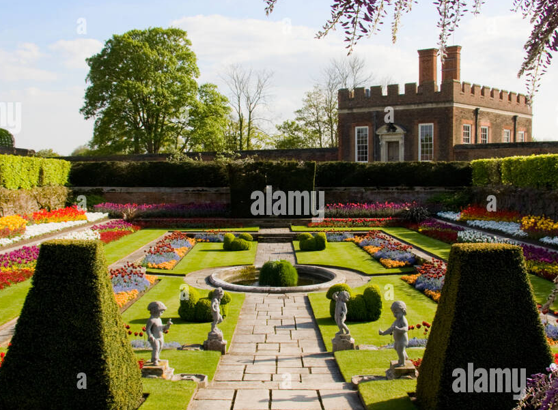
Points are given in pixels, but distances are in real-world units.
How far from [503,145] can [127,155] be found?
2469cm

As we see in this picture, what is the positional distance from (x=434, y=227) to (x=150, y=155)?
21404mm

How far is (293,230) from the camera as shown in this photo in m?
23.9

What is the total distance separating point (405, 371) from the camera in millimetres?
6994

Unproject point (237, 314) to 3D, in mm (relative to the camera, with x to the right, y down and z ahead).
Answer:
(-857, 2261, 11358)

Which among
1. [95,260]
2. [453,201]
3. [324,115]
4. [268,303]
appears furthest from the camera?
[324,115]

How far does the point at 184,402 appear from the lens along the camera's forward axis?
6074 millimetres

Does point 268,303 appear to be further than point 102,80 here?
No

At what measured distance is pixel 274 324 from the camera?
1058cm

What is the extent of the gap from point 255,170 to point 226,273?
12.4 metres

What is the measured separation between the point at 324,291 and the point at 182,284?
347 cm

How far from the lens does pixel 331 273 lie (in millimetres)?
15184

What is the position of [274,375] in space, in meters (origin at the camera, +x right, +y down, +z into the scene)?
(-0.06, 2.34, 7.49)

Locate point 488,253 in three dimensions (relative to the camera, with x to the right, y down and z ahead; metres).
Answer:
(2.13, 0.50, 5.59)

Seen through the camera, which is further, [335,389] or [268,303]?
[268,303]

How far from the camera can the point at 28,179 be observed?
989 inches

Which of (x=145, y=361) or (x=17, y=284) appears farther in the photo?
(x=17, y=284)

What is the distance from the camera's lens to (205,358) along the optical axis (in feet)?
26.5

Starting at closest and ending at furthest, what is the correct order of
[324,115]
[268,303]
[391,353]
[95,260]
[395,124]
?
[95,260], [391,353], [268,303], [395,124], [324,115]

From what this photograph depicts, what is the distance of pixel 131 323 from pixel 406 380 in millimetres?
5506

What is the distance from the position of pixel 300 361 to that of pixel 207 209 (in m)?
21.6

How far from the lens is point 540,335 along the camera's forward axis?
216 inches

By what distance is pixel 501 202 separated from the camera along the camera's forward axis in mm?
25032
